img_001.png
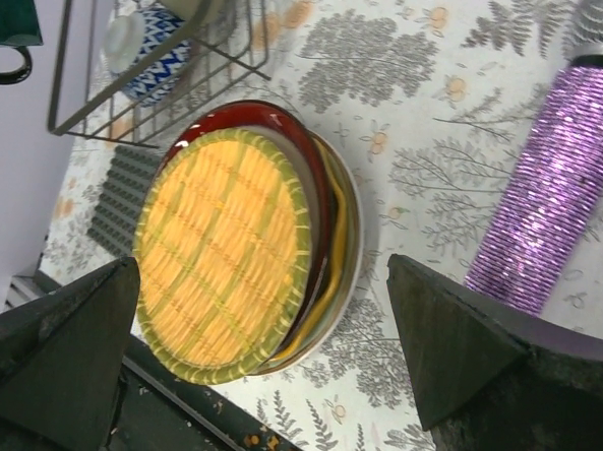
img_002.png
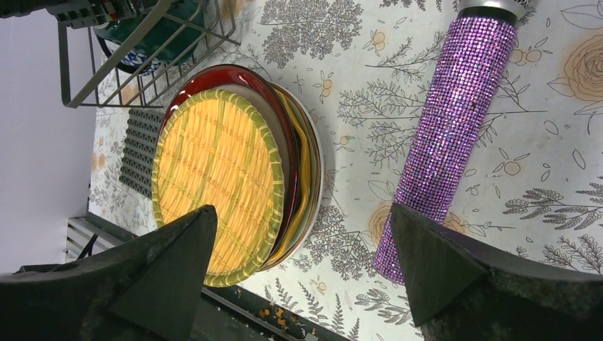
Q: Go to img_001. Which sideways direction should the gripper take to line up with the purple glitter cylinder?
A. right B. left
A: A
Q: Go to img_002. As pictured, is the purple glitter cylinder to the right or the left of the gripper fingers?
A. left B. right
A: B
